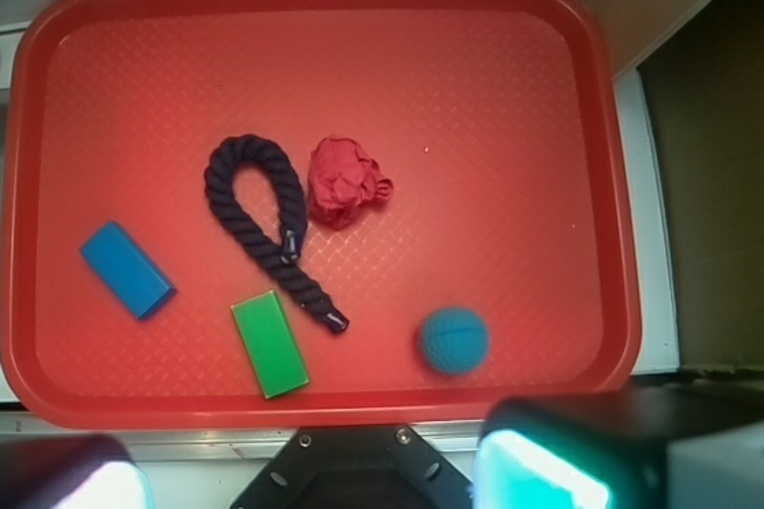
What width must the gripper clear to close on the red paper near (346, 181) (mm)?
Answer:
51
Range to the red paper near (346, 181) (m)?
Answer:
0.28
